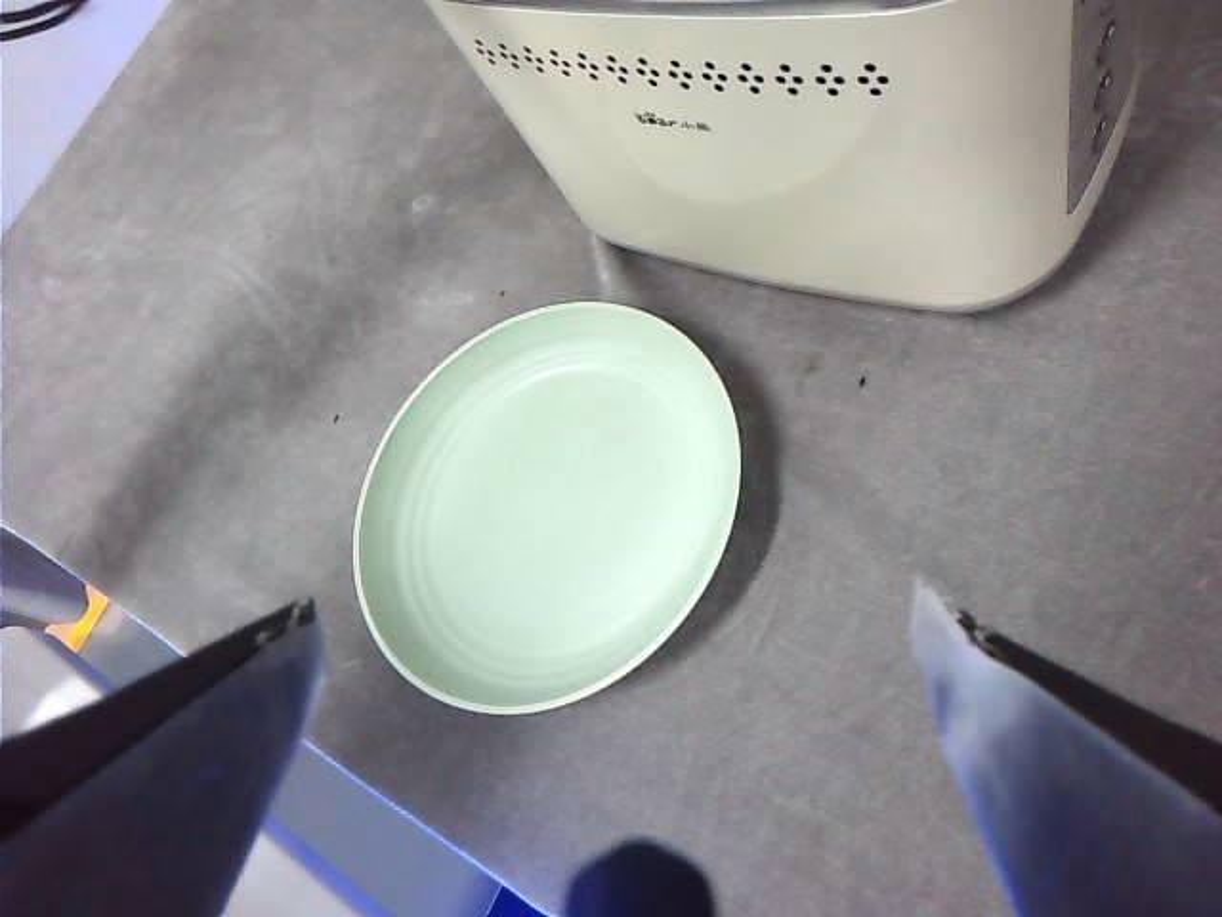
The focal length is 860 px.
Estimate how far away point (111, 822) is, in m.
0.083
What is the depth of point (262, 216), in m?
0.611
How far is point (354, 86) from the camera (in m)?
0.631
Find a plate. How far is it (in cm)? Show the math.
Position in the image: (548, 501)
Endpoints: (417, 687), (677, 329)
Size in the image = √((677 − 417)² + (687 − 329)²) = 442 px
Actual size ≈ 19.8 cm
Distance from the camera = focal length × actual size ÷ size in the image = 860 × 19.8 ÷ 442 = 38.5 cm
